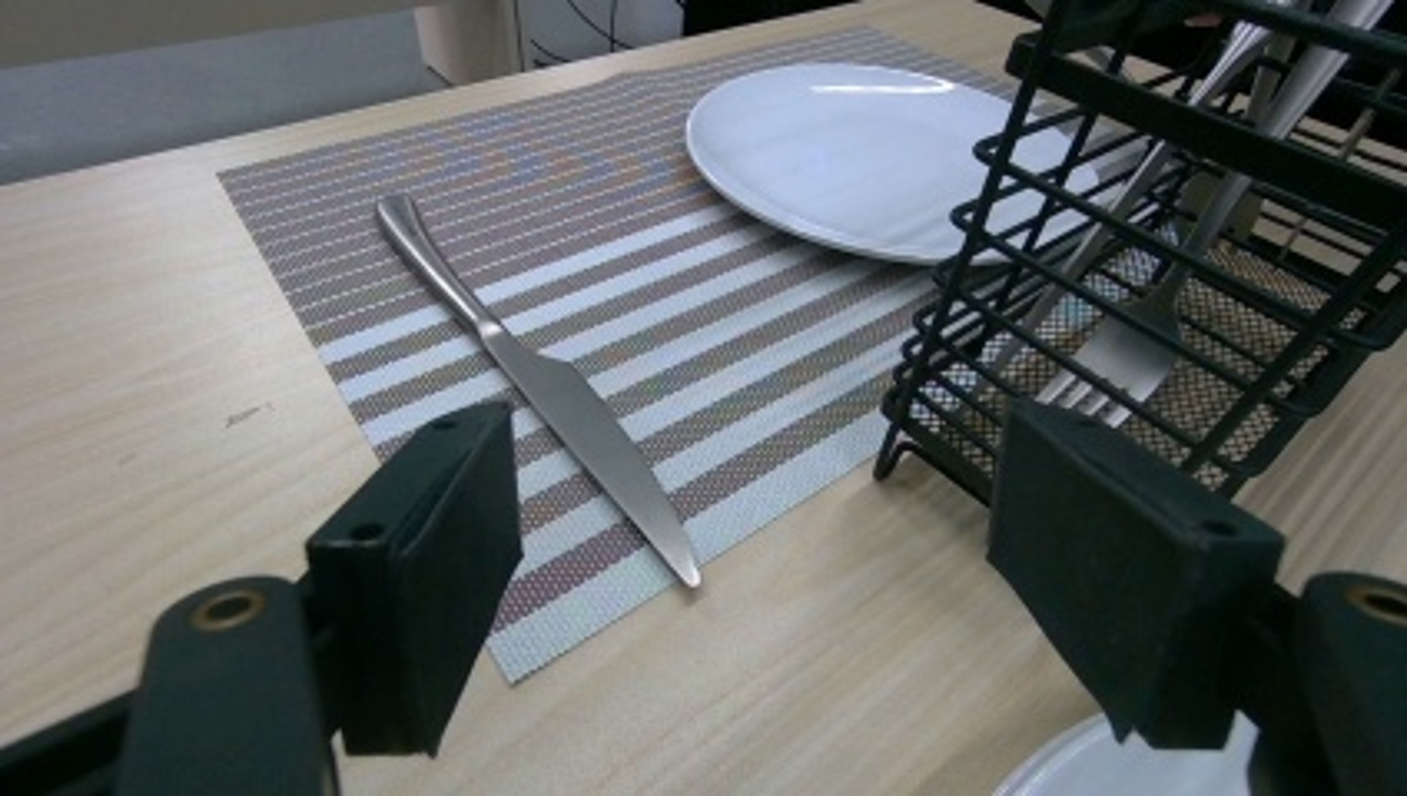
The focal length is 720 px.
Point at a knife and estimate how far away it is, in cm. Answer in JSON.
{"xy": [549, 379], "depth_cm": 24.4}
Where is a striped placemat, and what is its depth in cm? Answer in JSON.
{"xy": [731, 326], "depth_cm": 27.8}
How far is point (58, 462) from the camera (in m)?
0.21
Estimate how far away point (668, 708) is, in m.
0.18
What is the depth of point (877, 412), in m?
0.25
